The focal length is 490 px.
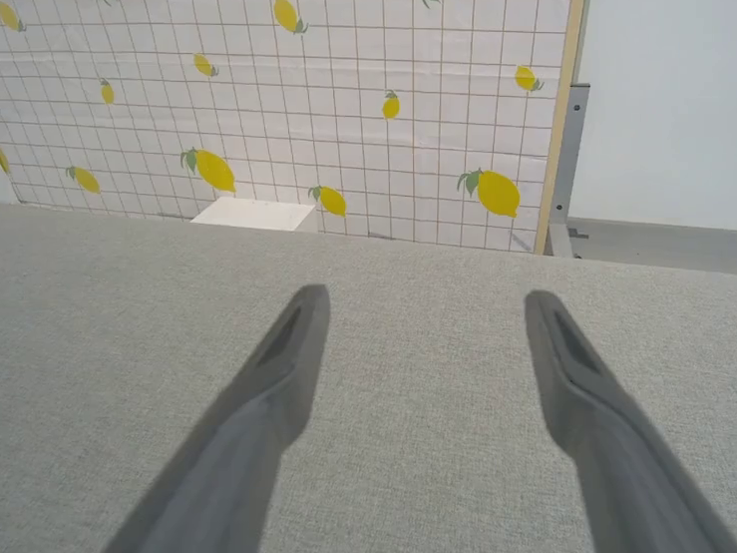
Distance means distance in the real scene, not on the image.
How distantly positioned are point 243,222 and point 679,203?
0.905 metres

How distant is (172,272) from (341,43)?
0.580 metres

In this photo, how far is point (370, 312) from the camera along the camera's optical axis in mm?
364

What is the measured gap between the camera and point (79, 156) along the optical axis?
1125 millimetres

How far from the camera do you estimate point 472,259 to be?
43.4 centimetres

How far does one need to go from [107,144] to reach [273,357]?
1169 millimetres

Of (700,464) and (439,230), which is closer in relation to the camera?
(700,464)

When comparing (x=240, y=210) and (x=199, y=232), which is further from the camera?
(x=240, y=210)

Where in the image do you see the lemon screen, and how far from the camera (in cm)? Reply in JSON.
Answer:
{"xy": [269, 98], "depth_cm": 92.4}

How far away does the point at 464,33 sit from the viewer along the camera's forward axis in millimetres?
770

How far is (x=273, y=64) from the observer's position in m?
0.886

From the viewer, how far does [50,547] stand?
23.7cm

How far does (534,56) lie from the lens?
75.9 cm

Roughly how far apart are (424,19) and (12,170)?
103.6 centimetres

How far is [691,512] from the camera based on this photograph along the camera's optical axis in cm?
5.8

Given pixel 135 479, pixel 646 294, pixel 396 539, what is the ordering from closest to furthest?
1. pixel 396 539
2. pixel 135 479
3. pixel 646 294

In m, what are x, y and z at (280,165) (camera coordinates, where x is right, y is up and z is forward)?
(-0.172, 0.224, 0.998)

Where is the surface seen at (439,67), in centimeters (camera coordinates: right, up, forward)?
(12.2, 35.3, 80.9)
